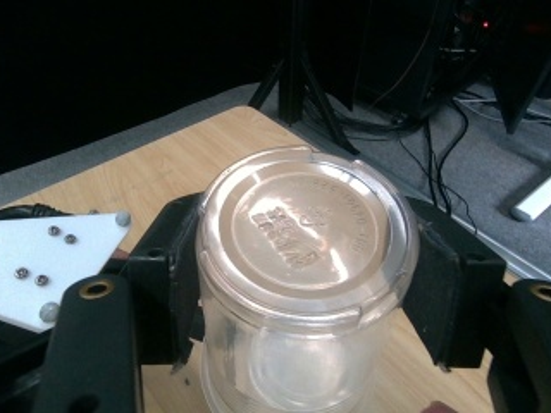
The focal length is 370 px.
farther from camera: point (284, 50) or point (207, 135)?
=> Point (284, 50)
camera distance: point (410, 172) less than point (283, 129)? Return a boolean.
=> False
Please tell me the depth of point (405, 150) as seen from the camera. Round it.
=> About 1.5 metres
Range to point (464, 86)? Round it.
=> About 1.7 metres
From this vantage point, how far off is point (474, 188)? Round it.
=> About 1.4 metres
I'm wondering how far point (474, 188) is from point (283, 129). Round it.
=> About 1.1 metres
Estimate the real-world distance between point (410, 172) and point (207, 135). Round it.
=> About 1.1 metres
